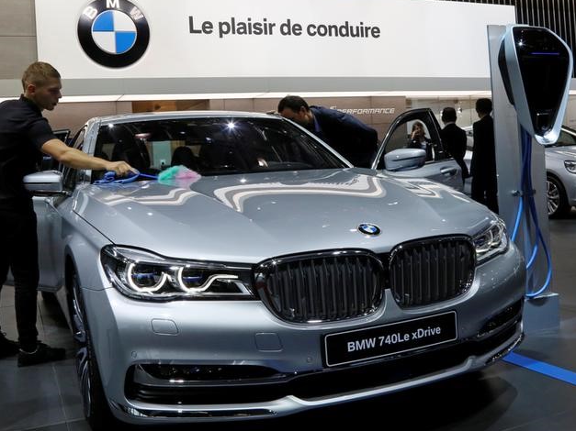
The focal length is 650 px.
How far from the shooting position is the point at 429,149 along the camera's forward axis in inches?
219

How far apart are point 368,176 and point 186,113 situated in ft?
4.08

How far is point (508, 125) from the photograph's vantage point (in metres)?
3.67

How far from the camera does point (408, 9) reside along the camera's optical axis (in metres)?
11.8

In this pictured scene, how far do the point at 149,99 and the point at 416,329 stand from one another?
9.00 m

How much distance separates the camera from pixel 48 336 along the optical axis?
422cm

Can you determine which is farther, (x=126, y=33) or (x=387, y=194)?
(x=126, y=33)

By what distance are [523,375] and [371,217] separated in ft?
4.09

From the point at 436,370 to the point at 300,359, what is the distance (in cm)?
57

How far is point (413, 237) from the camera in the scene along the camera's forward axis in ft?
7.43

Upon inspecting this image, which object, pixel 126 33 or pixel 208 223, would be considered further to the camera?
pixel 126 33

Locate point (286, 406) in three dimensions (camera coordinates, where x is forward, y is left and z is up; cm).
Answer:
(207, 1, -61)

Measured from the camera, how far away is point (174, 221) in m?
2.31

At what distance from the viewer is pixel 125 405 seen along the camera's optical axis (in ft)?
6.87

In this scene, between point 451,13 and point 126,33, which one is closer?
point 126,33

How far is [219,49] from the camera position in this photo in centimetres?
1043

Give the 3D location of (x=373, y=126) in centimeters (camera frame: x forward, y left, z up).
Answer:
(1253, -164, 172)

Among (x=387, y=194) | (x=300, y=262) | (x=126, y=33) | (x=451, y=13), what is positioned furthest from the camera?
(x=451, y=13)

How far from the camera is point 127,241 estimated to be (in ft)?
7.17

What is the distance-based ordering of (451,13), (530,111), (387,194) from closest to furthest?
(387,194), (530,111), (451,13)

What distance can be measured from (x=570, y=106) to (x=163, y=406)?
18.0 m

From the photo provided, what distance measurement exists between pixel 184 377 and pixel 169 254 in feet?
1.29

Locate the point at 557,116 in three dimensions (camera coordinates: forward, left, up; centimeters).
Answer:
(354, -145, 53)
